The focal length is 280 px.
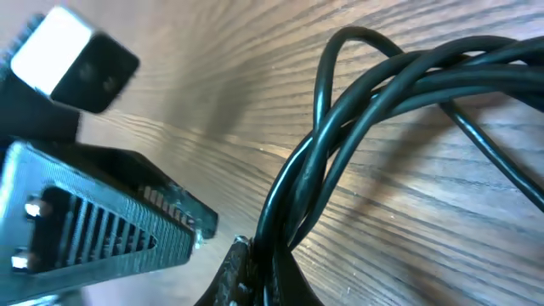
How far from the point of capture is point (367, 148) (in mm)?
140

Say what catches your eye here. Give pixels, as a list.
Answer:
- cables (383, 93)

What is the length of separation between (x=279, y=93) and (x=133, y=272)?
135mm

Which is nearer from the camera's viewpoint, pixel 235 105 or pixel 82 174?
pixel 82 174

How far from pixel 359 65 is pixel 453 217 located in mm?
85

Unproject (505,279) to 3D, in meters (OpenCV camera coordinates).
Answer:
(0.085, 0.046, 0.098)

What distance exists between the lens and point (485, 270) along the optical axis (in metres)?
0.10

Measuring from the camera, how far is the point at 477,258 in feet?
0.34

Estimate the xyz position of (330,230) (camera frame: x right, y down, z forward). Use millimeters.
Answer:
(34, 44, 154)

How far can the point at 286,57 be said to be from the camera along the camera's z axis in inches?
7.38

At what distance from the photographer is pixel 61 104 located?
14.4cm

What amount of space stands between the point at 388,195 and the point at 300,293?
0.09 meters

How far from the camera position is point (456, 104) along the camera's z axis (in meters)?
0.11

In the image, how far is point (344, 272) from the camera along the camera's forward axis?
14.6 cm

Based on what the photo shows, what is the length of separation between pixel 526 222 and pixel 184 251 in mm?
127

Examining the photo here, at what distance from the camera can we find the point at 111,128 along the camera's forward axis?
20.67 inches

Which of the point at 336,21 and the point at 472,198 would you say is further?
the point at 336,21

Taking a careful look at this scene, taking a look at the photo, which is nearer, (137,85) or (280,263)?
(280,263)
